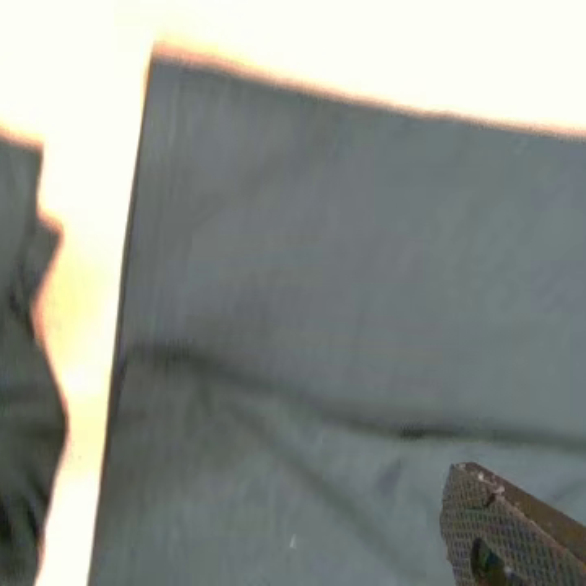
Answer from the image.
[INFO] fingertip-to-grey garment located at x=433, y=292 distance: 236 millimetres
